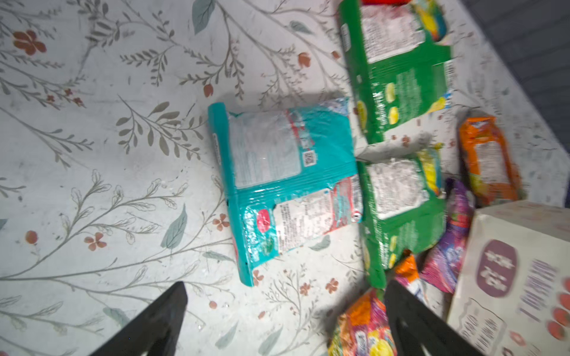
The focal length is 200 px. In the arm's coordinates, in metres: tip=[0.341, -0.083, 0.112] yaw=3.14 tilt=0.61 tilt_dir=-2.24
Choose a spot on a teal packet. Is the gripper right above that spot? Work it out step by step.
Teal packet: at (283, 153)
Where the gripper would land: (247, 246)
Gap right in the picture ≈ 0.031 m
Gap up in the picture ≈ 0.070 m
Picture right, in the arm's axes = (cos(yaw), sin(yaw)) = (cos(3.14), sin(3.14)) = (-1.000, 0.002)
Picture up, in the arm's axes = (-sin(yaw), cos(yaw)) = (-0.002, -1.000)
Move = gap right × picture right + gap up × picture up = 0.031 × (-1.000, 0.002) + 0.070 × (-0.002, -1.000) = (-0.031, -0.070) m
Target = tip + move = (0.341, -0.083) + (-0.031, -0.070) = (0.310, -0.153) m
Length of the move = √((-0.031)² + (-0.070)²) = 0.077 m
Lined up (within 0.02 m)? 0.077 ≥ 0.02, so no
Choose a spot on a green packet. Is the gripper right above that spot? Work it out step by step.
Green packet: at (400, 67)
Where the gripper would land: (247, 246)
Gap right in the picture ≈ 0.170 m
Gap up in the picture ≈ 0.165 m
Picture right, in the arm's axes = (cos(yaw), sin(yaw)) = (cos(3.14), sin(3.14)) = (-1.000, 0.002)
Picture up, in the arm's axes = (-sin(yaw), cos(yaw)) = (-0.002, -1.000)
Move = gap right × picture right + gap up × picture up = 0.170 × (-1.000, 0.002) + 0.165 × (-0.002, -1.000) = (-0.170, -0.165) m
Target = tip + move = (0.341, -0.083) + (-0.170, -0.165) = (0.171, -0.248) m
Length of the move = √((-0.170)² + (-0.165)²) = 0.237 m
Lined up (within 0.02 m)? 0.237 ≥ 0.02, so no
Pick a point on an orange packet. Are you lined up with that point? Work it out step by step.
Orange packet: at (493, 172)
Where the gripper would land: (247, 246)
Gap right in the picture ≈ 0.352 m
Gap up in the picture ≈ 0.058 m
Picture right, in the arm's axes = (cos(yaw), sin(yaw)) = (cos(3.14), sin(3.14)) = (-1.000, 0.002)
Picture up, in the arm's axes = (-sin(yaw), cos(yaw)) = (-0.002, -1.000)
Move = gap right × picture right + gap up × picture up = 0.352 × (-1.000, 0.002) + 0.058 × (-0.002, -1.000) = (-0.352, -0.057) m
Target = tip + move = (0.341, -0.083) + (-0.352, -0.057) = (-0.011, -0.140) m
Length of the move = √((-0.352)² + (-0.057)²) = 0.357 m
Lined up (within 0.02 m)? 0.357 ≥ 0.02, so no
